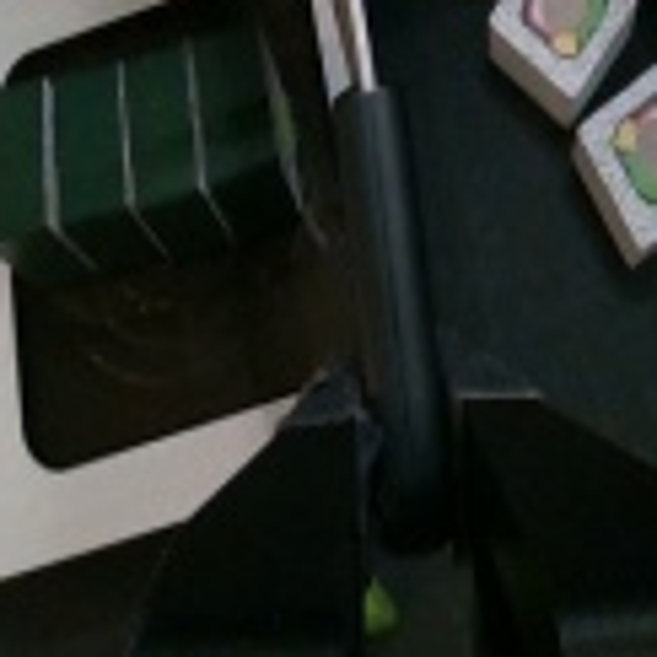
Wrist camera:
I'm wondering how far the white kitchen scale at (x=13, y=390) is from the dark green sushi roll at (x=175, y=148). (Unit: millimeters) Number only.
83

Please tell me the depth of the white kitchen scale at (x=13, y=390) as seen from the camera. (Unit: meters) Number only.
0.282

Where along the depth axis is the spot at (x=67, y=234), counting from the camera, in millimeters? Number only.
264

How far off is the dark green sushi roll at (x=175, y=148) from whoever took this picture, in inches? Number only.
10.1

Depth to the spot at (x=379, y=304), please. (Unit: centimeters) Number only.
12.1

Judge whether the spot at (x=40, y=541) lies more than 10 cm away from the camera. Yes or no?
Yes

